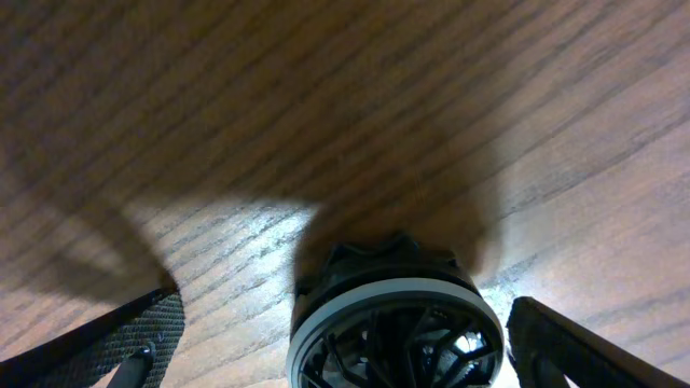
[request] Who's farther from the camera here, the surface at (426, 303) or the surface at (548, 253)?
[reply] The surface at (548, 253).
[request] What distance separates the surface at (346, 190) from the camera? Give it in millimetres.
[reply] 86 millimeters.
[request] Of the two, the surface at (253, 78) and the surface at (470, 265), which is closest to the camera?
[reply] The surface at (253, 78).
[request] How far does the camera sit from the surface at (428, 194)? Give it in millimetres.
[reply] 88 millimeters.
